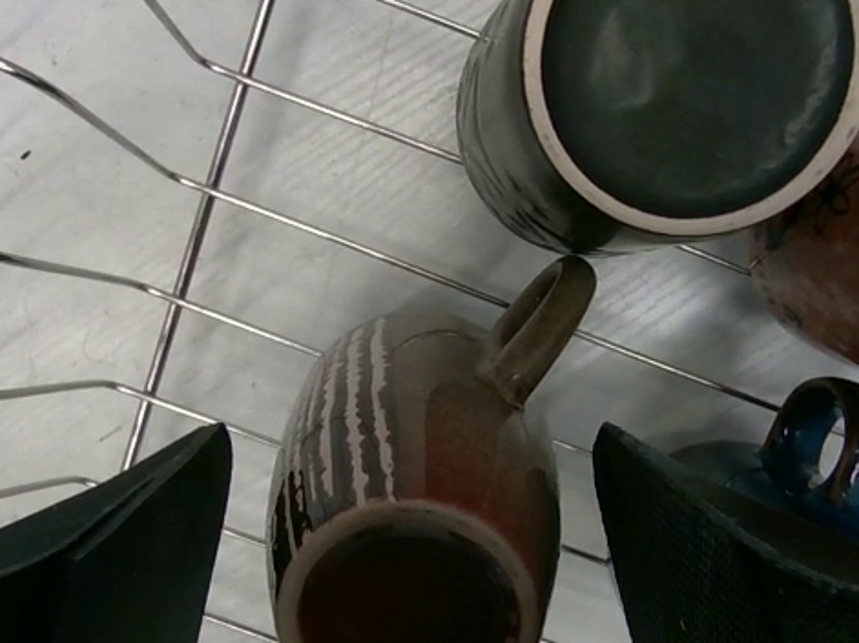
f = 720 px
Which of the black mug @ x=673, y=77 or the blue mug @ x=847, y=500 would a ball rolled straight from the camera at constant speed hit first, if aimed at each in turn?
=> The black mug
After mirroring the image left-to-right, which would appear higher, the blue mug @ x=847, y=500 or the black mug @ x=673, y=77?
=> The black mug
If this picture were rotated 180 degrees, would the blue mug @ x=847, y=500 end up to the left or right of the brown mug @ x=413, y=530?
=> Left
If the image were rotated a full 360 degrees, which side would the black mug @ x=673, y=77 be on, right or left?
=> Right
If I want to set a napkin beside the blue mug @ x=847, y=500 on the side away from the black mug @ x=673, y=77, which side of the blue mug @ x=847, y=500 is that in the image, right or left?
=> Right
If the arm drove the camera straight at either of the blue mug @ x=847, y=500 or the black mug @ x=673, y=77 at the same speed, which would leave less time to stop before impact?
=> The black mug
